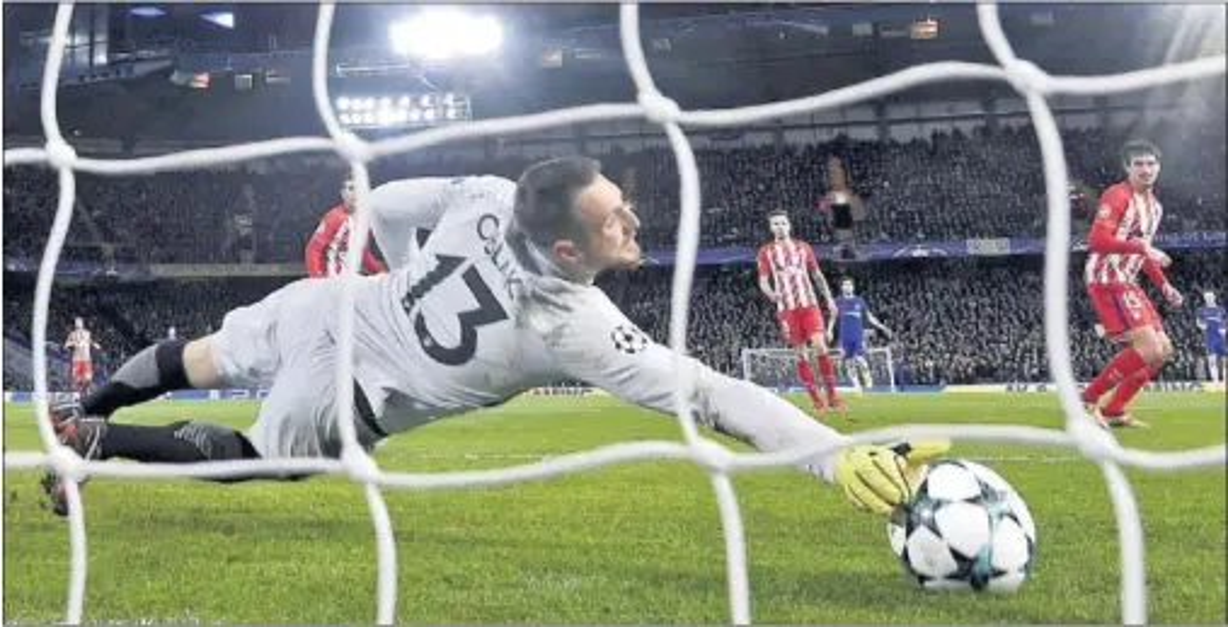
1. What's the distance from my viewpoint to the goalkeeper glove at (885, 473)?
~275 cm
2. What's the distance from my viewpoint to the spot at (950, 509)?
~307 cm
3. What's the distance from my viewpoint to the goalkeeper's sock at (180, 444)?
~301 cm
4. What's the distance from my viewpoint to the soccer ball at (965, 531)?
~309 cm
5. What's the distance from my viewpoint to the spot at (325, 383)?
~287 cm
